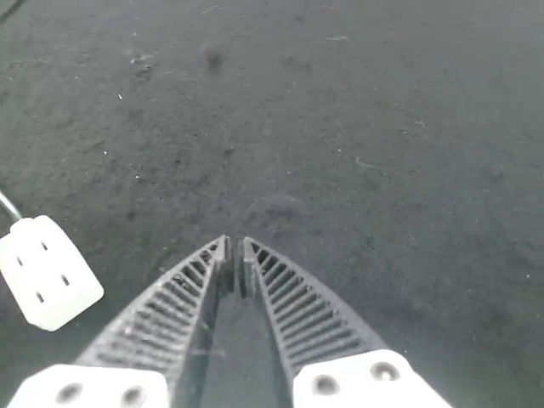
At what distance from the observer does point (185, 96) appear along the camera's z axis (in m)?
0.248

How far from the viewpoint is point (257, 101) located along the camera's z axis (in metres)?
0.249

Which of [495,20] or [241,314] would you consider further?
[495,20]

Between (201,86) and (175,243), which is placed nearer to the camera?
(175,243)

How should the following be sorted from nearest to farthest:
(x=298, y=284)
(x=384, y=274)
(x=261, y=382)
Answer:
(x=298, y=284) → (x=261, y=382) → (x=384, y=274)

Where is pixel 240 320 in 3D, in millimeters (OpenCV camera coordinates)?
(-13, 59, 188)

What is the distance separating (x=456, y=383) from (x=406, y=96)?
0.561 feet

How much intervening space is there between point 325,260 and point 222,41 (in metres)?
0.171

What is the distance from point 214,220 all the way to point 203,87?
9.5cm

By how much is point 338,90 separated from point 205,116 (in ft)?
0.294

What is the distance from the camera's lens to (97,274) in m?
0.195

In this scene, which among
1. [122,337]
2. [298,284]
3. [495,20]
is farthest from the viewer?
[495,20]

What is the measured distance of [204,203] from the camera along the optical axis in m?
0.215

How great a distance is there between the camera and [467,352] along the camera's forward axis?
18.4 cm

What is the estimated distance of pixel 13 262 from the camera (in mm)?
182

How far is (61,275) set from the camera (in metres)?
0.178

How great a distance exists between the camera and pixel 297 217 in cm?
21.3

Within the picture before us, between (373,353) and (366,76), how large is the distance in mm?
219

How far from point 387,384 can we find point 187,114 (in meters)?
0.202

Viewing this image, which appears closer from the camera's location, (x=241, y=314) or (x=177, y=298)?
(x=177, y=298)

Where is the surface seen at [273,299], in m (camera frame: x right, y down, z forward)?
(0.002, 0.027, 0.103)

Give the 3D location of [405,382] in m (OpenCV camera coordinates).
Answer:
(0.027, 0.036, 0.076)

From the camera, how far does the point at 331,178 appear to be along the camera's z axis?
8.87 inches
